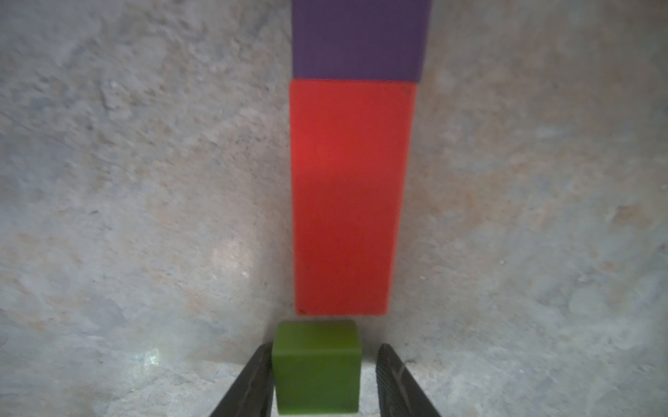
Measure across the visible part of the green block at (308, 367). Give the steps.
Real size ≈ 3.0 cm
Edge pixels: (272, 368), (360, 366)
Size in pixels = √((360 - 272)² + (368 - 366)²) = 88 px
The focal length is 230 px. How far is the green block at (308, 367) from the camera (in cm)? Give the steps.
Depth = focal length · real size / size in pixels = 230 · 3.0 / 88 = 7.8 cm
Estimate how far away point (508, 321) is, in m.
0.094
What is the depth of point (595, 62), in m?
0.067
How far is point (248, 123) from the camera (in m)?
0.072
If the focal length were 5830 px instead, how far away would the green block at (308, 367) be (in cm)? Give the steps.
Depth = focal length · real size / size in pixels = 5830 · 3.0 / 88 = 198.8 cm
